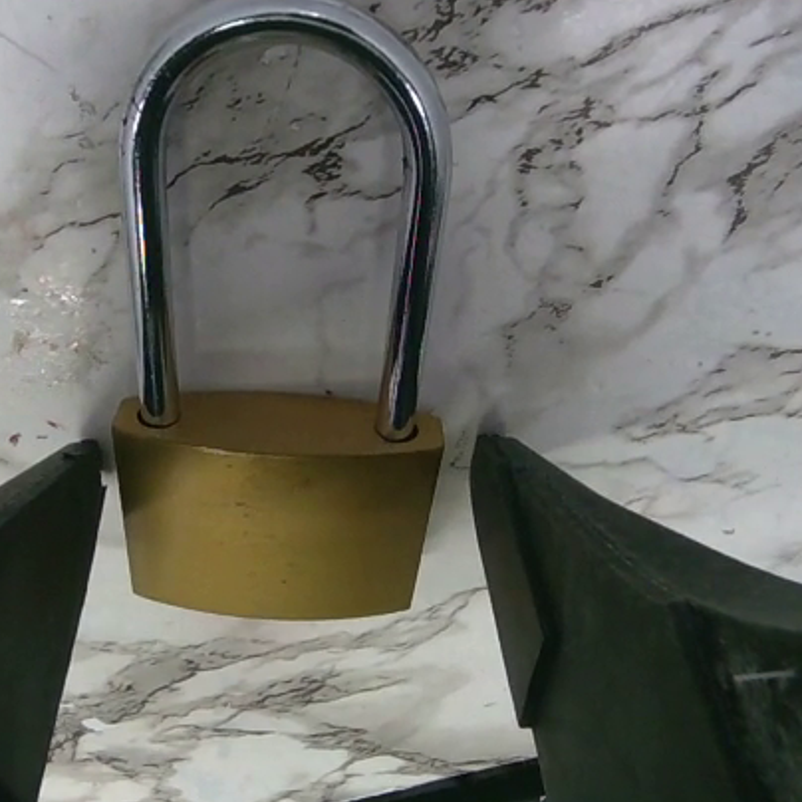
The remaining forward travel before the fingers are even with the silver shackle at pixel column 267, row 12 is 0.017 metres.
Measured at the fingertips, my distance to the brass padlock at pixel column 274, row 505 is 0.016 metres.
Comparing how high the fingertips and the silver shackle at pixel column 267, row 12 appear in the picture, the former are lower.
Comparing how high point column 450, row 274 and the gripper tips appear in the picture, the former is higher.
